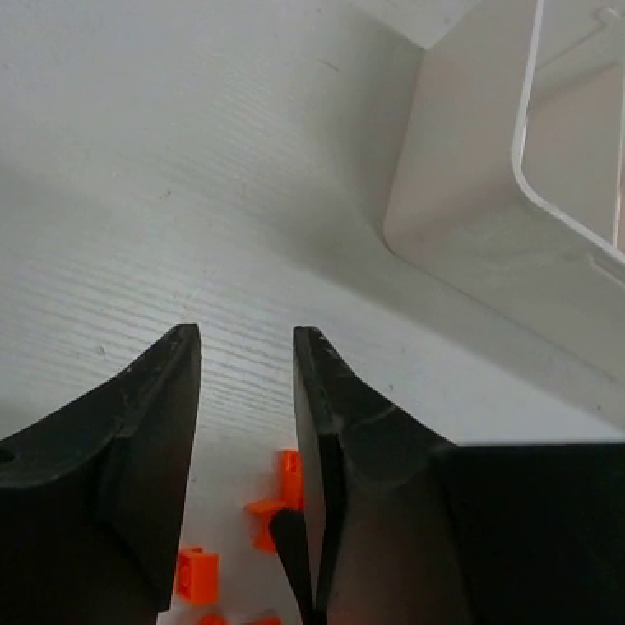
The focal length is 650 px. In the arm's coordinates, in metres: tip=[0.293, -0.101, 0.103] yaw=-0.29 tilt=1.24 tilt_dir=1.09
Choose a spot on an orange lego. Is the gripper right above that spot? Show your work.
Orange lego: pixel (198, 564)
Going straight down, the gripper lands at: (130, 386)
Offset right in the image ≈ 0.024 m
Offset up in the image ≈ -0.061 m
Image right, in the arm's axes = (cos(yaw), sin(yaw)) = (cos(-0.29), sin(-0.29)) = (0.958, -0.286)
Image up, in the arm's axes = (-sin(yaw), cos(yaw)) = (0.286, 0.958)
Move = offset right * image right + offset up * image up = 0.024 * (0.958, -0.286) + (-0.061) * (0.286, 0.958) = (0.006, -0.065) m
Goal = tip + move = (0.293, -0.101) + (0.006, -0.065) = (0.299, -0.166) m
Distance to move = sqrt(0.006^2 + (-0.065)^2) = 0.065 m
Lined up (within 0.02 m)? 0.065 >= 0.02, so no
